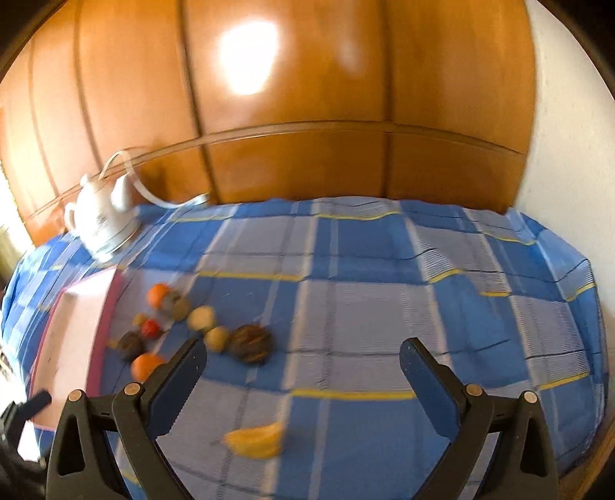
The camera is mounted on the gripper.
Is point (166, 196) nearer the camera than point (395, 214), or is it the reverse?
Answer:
Point (395, 214)
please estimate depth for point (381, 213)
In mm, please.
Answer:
Approximately 405 mm
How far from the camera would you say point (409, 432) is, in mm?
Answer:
Approximately 161 mm
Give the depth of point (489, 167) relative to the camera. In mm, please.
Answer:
Approximately 369 mm
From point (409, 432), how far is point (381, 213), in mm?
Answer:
Approximately 352 mm
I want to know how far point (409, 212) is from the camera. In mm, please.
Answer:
Approximately 420 mm
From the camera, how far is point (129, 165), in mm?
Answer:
Approximately 456 mm
